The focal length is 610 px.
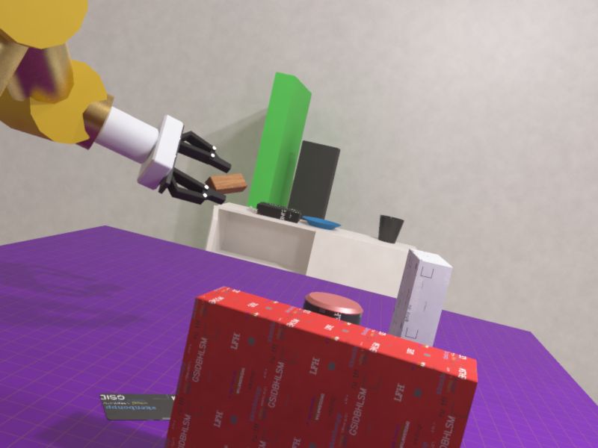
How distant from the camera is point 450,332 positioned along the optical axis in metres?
1.173

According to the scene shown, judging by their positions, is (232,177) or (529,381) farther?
(529,381)

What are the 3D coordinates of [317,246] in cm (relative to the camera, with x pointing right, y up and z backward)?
(6.3, -7.5, -208.9)

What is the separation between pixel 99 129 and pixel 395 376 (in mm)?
500

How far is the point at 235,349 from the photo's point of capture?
463 millimetres

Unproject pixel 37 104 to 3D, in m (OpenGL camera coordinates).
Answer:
(-0.296, 0.136, -0.693)

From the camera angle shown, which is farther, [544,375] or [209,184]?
[544,375]

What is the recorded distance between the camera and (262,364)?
458mm

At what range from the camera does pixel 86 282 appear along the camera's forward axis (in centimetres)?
96.1

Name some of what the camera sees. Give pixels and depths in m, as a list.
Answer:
- block (226, 183): 0.851 m
- card (137, 406): 0.589 m

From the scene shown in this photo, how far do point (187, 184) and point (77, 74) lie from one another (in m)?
0.194

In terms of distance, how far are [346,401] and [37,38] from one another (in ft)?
1.372

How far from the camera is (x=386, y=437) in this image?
0.436 metres

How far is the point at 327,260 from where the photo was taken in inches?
82.28

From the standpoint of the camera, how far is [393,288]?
2.073m

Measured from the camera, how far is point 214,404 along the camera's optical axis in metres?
0.470

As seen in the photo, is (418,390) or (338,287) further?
(338,287)

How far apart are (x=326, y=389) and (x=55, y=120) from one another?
0.473 meters
